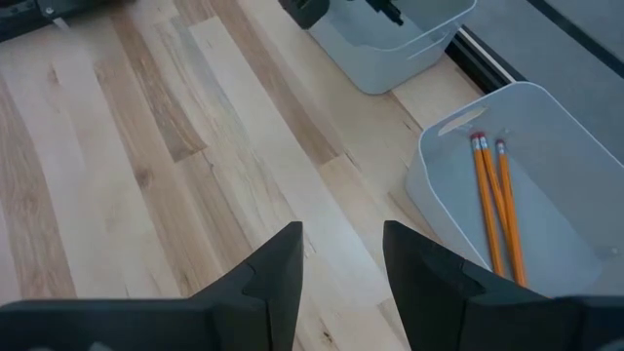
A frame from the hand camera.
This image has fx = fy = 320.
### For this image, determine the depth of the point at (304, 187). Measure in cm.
about 33.5 cm

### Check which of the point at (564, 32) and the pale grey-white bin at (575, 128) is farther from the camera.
the point at (564, 32)

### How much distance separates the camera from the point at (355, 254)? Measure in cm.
about 30.8 cm

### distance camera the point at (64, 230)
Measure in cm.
about 32.1 cm

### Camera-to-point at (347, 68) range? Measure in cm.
about 37.4 cm

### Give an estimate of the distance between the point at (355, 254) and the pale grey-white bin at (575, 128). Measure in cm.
about 22.4 cm

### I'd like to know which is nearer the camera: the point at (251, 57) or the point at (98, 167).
the point at (98, 167)

